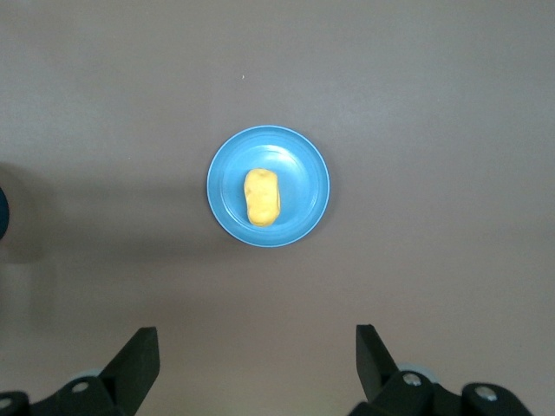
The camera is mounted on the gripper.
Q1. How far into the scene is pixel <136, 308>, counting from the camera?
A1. 60.3 cm

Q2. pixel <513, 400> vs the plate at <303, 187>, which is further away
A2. the plate at <303, 187>

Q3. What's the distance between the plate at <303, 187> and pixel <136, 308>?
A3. 37.0 cm

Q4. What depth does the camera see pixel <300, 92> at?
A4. 53.2 cm

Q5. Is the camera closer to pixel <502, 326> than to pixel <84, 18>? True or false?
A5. false

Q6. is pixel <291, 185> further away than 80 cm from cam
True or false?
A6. false

